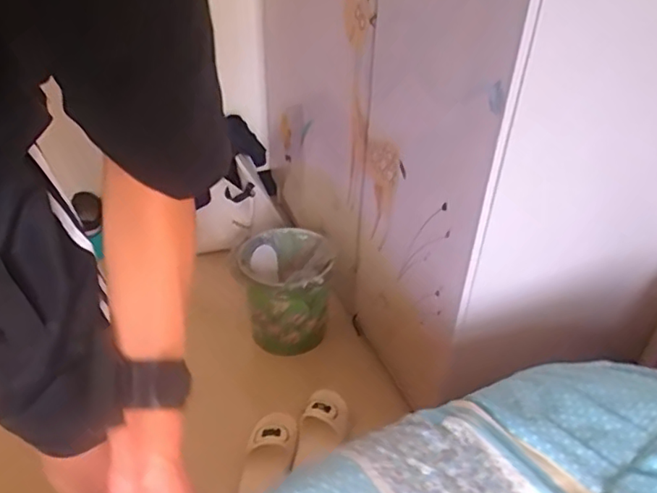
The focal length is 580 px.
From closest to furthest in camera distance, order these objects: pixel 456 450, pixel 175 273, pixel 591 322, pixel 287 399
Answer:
1. pixel 175 273
2. pixel 456 450
3. pixel 591 322
4. pixel 287 399

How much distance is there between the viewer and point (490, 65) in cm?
84.1

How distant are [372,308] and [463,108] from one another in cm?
61.2

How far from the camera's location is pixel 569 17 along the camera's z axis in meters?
0.80

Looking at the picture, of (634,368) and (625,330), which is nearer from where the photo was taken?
(634,368)

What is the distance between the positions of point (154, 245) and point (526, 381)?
595 millimetres

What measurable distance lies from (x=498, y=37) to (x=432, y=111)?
212mm

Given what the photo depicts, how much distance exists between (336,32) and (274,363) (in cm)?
86.7

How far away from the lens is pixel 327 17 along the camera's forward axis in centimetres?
134.1

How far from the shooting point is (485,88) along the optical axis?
858 millimetres

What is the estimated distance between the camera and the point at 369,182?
49.55 inches

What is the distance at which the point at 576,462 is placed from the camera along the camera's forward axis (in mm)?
667

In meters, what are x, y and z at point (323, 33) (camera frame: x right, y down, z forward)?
(-0.016, -0.486, 1.375)

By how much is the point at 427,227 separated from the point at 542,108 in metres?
0.27

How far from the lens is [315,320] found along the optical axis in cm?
145.6

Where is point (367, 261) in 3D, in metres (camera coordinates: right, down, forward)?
(0.086, 0.038, 1.354)

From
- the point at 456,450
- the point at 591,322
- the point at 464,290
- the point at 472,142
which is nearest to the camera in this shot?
the point at 456,450

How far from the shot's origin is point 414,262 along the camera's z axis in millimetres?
1109

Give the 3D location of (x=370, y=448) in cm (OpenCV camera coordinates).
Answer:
(4.3, 21.3, 60.0)

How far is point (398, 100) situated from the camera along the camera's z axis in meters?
1.10

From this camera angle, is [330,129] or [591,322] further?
[330,129]

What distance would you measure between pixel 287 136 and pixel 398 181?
0.72 m

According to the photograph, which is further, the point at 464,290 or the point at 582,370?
the point at 464,290
